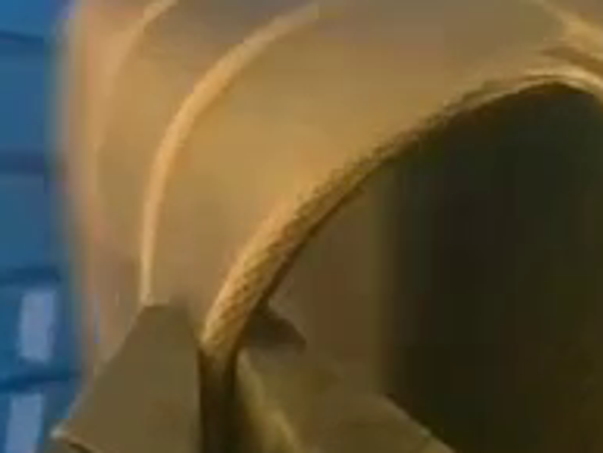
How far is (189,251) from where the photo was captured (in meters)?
0.111

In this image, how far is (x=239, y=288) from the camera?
0.100 m

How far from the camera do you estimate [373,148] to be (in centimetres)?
10.4

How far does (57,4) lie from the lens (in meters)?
0.254

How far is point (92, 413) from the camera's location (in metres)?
0.077

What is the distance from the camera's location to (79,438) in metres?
0.073

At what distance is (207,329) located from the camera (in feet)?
0.326

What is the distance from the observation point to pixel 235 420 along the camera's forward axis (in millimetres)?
82
